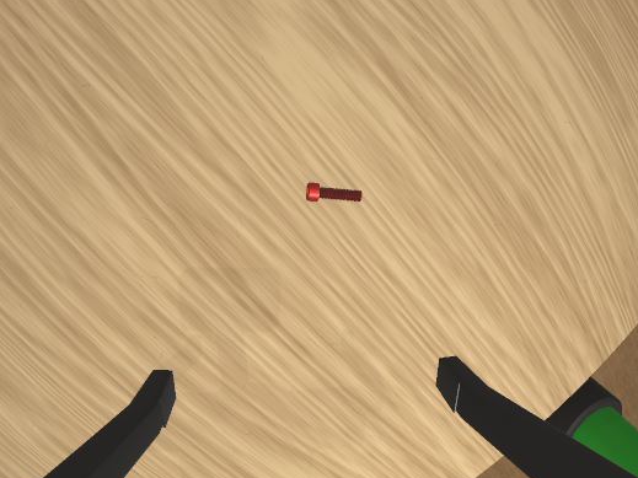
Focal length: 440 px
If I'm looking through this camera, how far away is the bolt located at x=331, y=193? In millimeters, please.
291 millimeters from the camera.
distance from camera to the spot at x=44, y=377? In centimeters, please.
Depth: 30.1 centimeters.
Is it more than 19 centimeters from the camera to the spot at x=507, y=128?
Yes
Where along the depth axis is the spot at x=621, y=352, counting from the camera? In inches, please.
The camera is 50.0 inches from the spot at x=621, y=352.
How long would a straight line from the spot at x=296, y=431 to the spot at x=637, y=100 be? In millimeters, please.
Just about 421 millimeters.
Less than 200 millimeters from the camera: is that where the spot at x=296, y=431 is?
No
